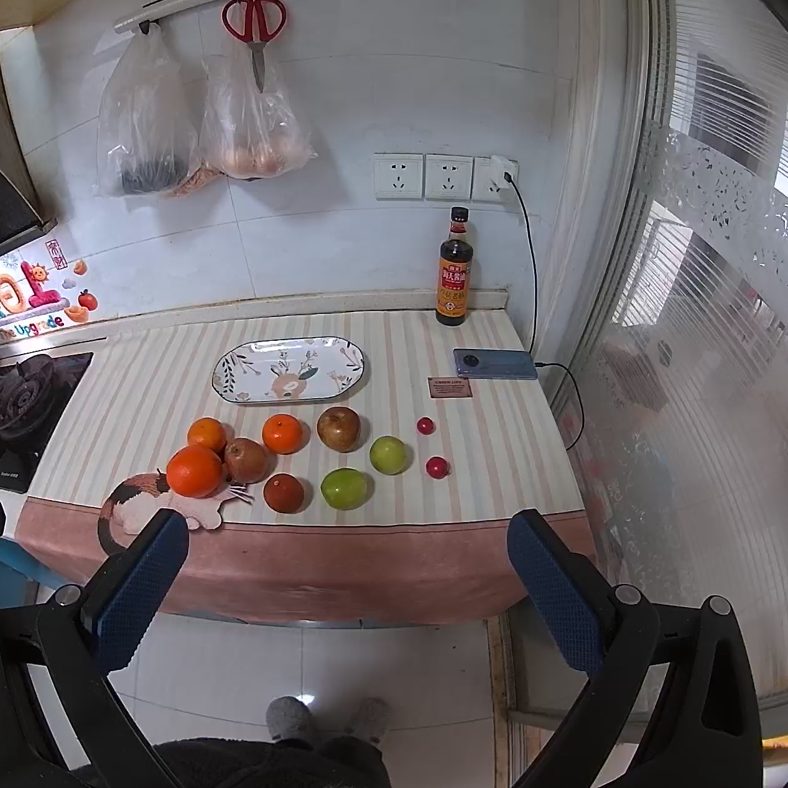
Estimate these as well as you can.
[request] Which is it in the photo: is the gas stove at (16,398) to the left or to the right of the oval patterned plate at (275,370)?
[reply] Left
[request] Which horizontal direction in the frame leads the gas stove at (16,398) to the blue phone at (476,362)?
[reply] Right
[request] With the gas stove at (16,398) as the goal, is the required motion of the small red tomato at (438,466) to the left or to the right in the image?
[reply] Left
